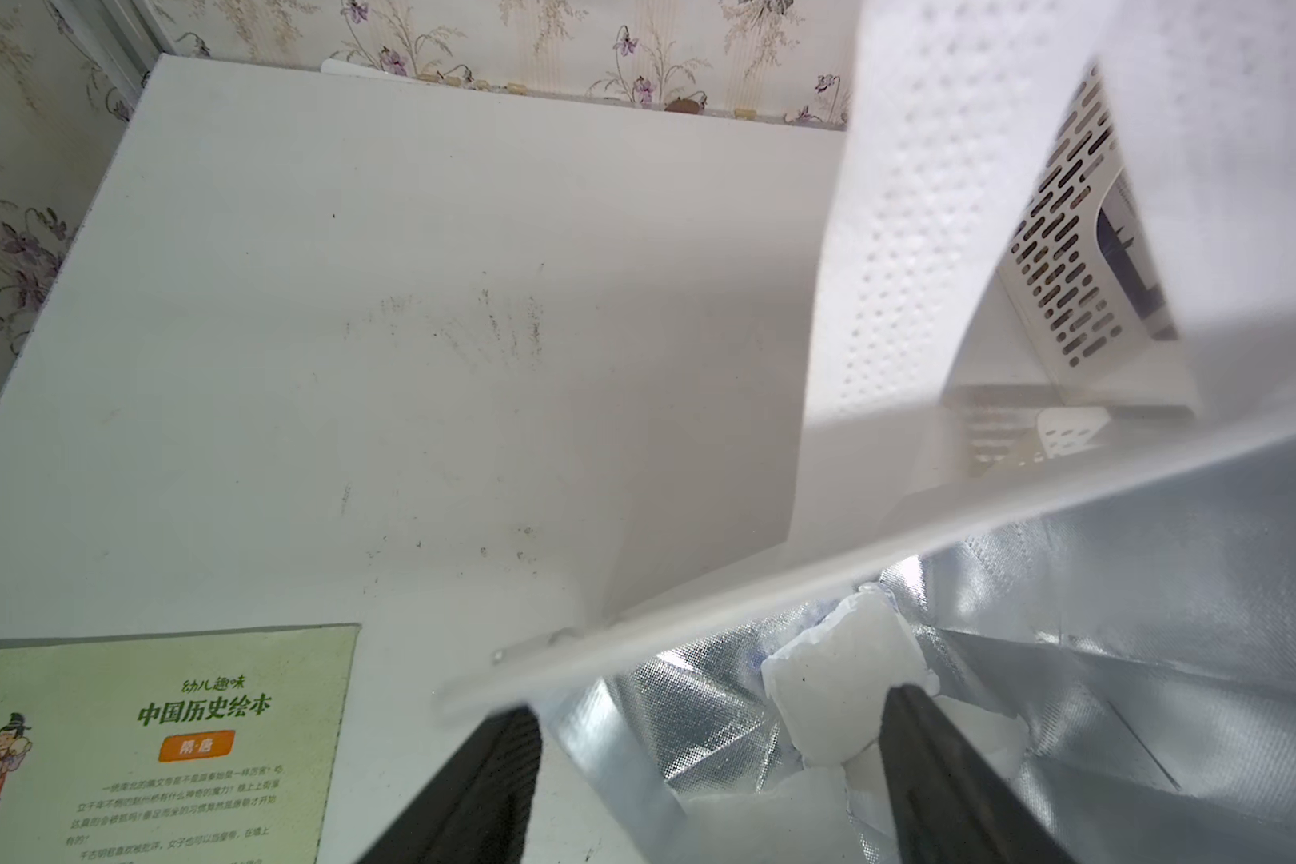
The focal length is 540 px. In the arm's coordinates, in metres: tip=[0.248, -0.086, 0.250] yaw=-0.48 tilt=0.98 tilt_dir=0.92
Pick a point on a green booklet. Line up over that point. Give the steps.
Green booklet: pixel (146, 758)
Spot straight below the gripper: (613, 714)
Offset right in the picture ~ -0.218 m
Offset up in the picture ~ -0.017 m
Picture right, in the arm's axes = (cos(yaw), sin(yaw)) = (cos(-0.48), sin(-0.48)) = (0.887, -0.462)
Picture up, in the arm's axes = (-sin(yaw), cos(yaw)) = (0.462, 0.887)
Move = offset right * picture right + offset up * picture up = -0.218 * (0.887, -0.462) + (-0.017) * (0.462, 0.887) = (-0.201, 0.086) m
Goal = tip + move = (0.248, -0.086) + (-0.201, 0.086) = (0.047, 0.000) m
Length of the move = sqrt((-0.201)**2 + 0.086**2) = 0.219 m
Lined up to begin with (within 0.02 m)? 0.219 >= 0.02, so no
